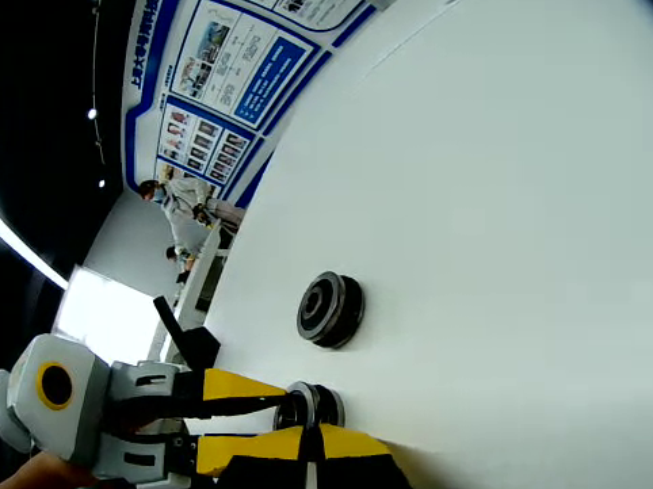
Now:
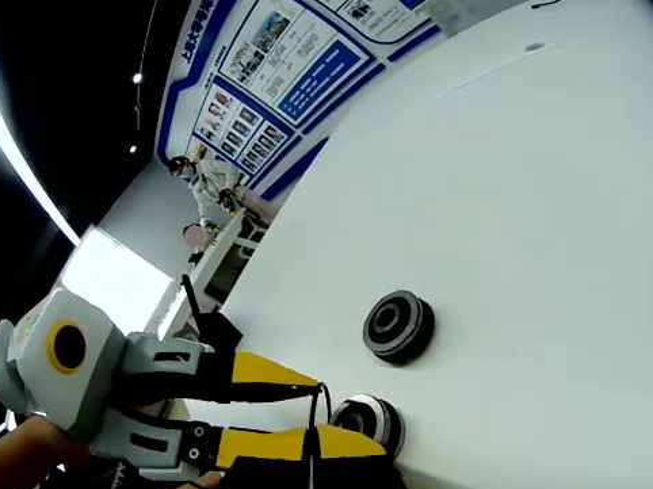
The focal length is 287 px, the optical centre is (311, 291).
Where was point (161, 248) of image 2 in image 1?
[148, 274]
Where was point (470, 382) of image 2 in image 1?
[400, 356]
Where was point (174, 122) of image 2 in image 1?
[136, 149]
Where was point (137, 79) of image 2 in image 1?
[92, 114]
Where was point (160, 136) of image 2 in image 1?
[126, 165]
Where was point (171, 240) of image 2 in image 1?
[156, 264]
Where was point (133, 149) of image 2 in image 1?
[102, 183]
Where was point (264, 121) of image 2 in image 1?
[224, 130]
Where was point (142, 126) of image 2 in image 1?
[107, 159]
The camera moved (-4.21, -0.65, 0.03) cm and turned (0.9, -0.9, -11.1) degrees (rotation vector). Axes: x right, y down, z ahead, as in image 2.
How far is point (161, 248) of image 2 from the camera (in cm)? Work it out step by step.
Match in image 1: (148, 274)
Lens distortion: too large to triangulate
Estimated depth ≈ 366.6 cm
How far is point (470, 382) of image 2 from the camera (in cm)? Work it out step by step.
Match in image 1: (400, 356)
Lens distortion: too large to triangulate
Estimated depth ≈ 11.7 cm
